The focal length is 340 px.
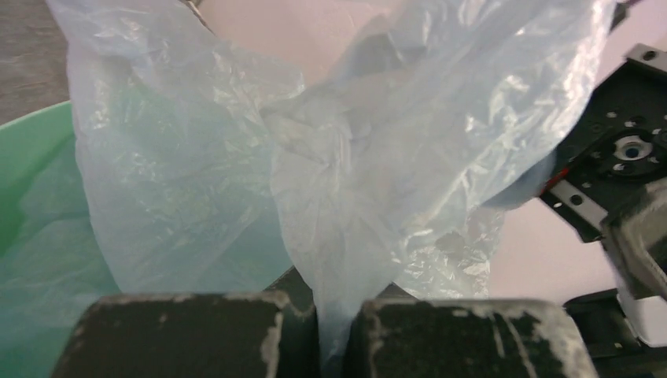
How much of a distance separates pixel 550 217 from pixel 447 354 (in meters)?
0.727

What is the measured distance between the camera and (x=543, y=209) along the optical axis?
2.120ft

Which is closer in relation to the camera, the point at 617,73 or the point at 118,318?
the point at 118,318

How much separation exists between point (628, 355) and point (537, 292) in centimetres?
28.0

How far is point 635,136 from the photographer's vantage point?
6.73 inches

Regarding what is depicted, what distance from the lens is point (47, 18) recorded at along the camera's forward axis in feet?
1.467

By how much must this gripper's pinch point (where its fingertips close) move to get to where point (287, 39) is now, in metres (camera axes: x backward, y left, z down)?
(-0.565, 0.107, -0.336)

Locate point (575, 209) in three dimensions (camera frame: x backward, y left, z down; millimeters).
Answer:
(-179, -126, 10)

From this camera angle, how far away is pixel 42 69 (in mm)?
411

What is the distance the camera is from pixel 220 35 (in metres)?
0.761

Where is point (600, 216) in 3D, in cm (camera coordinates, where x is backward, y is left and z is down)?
(-17.2, -13.4, 1.3)

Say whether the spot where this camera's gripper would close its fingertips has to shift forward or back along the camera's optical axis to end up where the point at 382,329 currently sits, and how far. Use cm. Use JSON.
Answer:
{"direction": "back", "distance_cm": 11.8}

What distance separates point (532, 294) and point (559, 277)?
6.5 cm

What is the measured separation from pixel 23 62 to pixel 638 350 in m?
0.812

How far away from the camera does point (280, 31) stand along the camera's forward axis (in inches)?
28.02

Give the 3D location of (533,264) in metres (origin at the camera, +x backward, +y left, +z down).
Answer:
(-0.678, -0.391, 0.150)

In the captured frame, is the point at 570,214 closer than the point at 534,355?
No

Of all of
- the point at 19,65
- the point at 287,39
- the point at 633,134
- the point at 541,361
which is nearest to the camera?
the point at 541,361

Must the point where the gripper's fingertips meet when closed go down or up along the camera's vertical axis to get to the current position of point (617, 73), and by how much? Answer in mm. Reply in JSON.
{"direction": "up", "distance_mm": 83}

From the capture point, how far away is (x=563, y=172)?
0.184 meters

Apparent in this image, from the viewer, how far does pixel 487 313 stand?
3.2cm

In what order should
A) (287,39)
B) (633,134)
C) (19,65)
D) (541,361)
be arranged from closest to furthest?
1. (541,361)
2. (633,134)
3. (19,65)
4. (287,39)

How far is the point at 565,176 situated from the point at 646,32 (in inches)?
18.92

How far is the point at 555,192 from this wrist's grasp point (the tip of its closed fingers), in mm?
130

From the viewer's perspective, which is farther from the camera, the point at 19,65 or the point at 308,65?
the point at 308,65

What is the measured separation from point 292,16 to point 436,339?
0.765 m

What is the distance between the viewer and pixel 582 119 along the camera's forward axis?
0.184 metres
